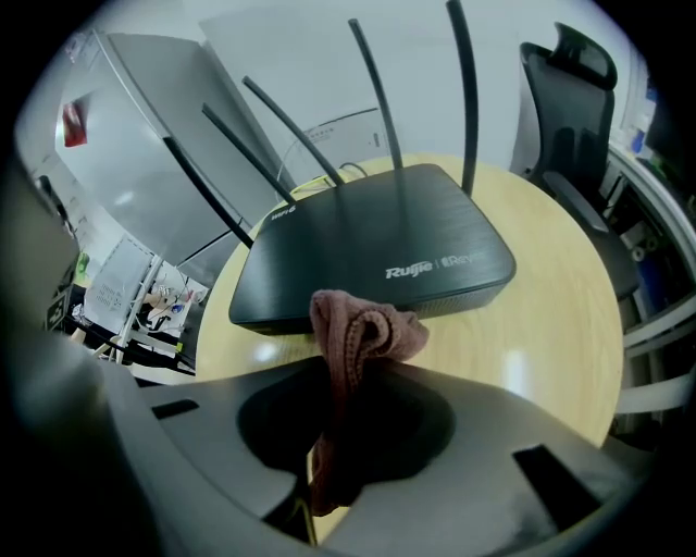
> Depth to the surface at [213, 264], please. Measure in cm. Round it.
60 cm
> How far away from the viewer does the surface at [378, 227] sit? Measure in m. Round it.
0.13 m
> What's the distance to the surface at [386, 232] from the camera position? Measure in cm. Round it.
13 cm
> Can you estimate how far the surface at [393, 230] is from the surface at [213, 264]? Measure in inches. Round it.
31 in
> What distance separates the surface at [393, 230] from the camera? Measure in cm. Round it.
13 cm
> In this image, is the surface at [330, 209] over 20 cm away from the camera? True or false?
false
